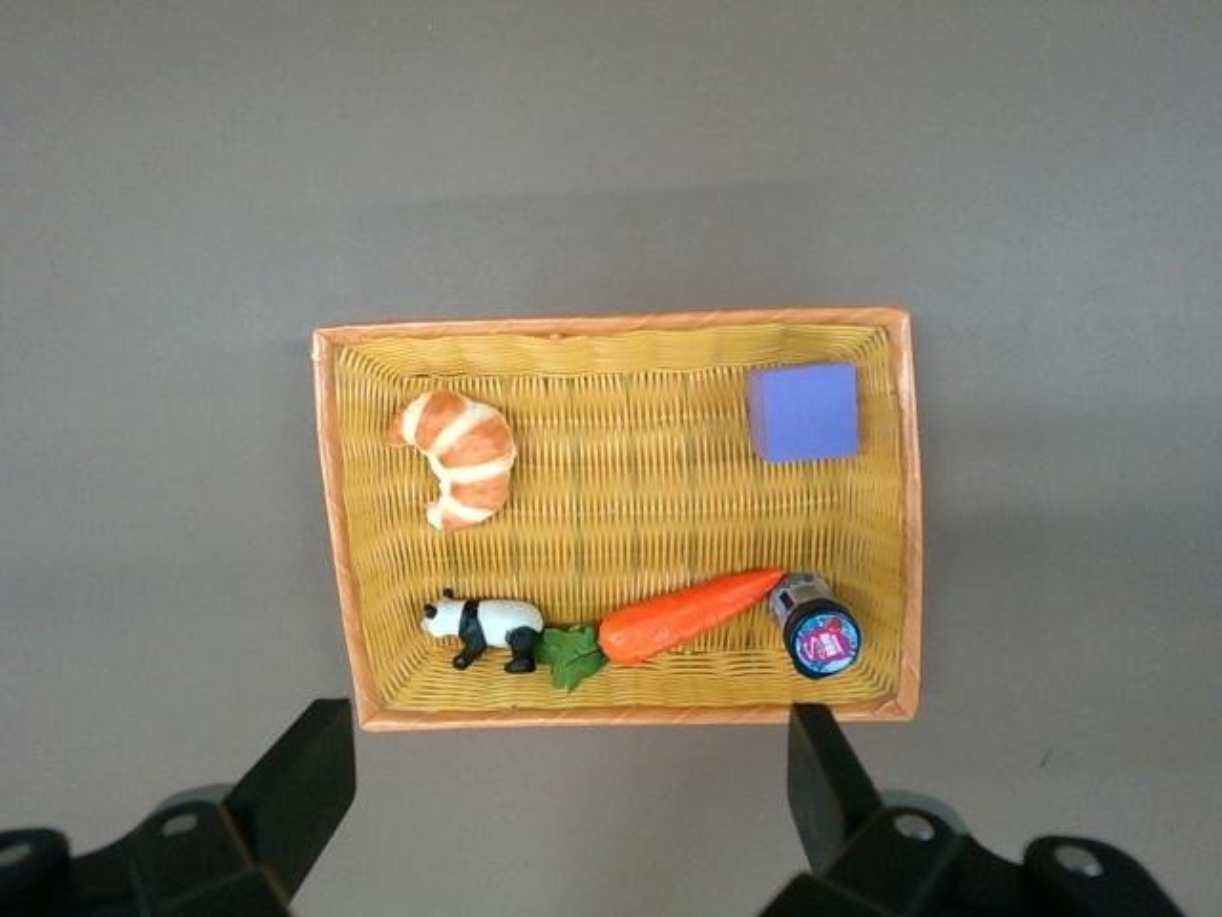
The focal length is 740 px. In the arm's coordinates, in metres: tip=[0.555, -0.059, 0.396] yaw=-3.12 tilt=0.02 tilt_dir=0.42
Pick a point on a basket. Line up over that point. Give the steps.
Basket: pixel (642, 495)
Spot straight below the gripper: (615, 498)
Error right in the image ≈ 0.020 m
Error up in the image ≈ 0.003 m
Image right, in the arm's axes = (cos(yaw), sin(yaw)) = (cos(-3.12), sin(-3.12)) = (-1.000, -0.022)
Image up, in the arm's axes = (-sin(yaw), cos(yaw)) = (0.022, -1.000)
Move = error right × image right + error up × image up = 0.020 × (-1.000, -0.022) + 0.003 × (0.022, -1.000) = (-0.020, -0.003) m
New position = tip + move = (0.555, -0.059) + (-0.020, -0.003) = (0.535, -0.062) m
Length of the move = √((-0.020)² + (-0.003)²) = 0.02022 m
Already lined up (within 0.02 m)? 0.02022 ≥ 0.02, so no
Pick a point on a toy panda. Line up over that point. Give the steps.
Toy panda: pixel (482, 621)
Spot straight below the gripper: (615, 498)
Error right in the image ≈ -0.099 m
Error up in the image ≈ -0.086 m
Image right, in the arm's axes = (cos(yaw), sin(yaw)) = (cos(-3.12), sin(-3.12)) = (-1.000, -0.022)
Image up, in the arm's axes = (-sin(yaw), cos(yaw)) = (0.022, -1.000)
Move = error right × image right + error up × image up = -0.099 × (-1.000, -0.022) + (-0.086) × (0.022, -1.000) = (0.097, 0.088) m
New position = tip + move = (0.555, -0.059) + (0.097, 0.088) = (0.652, 0.029) m
Length of the move = √(0.097² + 0.088²) = 0.131 m
Already lined up (within 0.02 m)? 0.131 ≥ 0.02, so no
